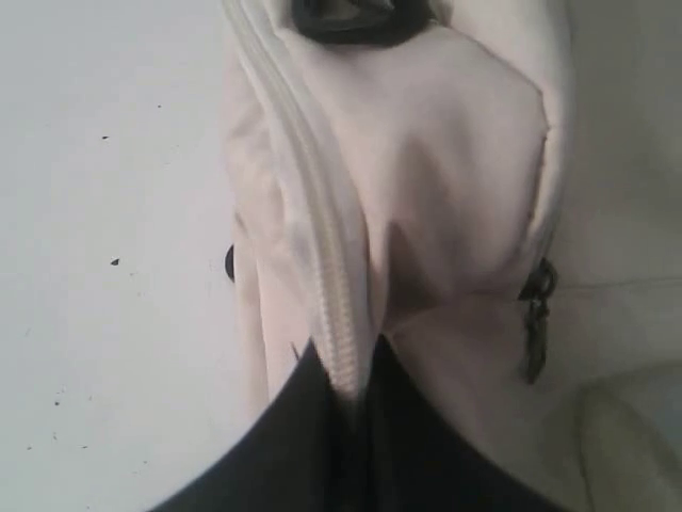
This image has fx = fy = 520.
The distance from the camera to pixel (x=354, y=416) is 3.7 inches.
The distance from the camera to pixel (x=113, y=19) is 15.9 inches.
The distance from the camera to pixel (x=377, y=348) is 4.2 inches.
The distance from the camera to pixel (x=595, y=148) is 9.5 inches.
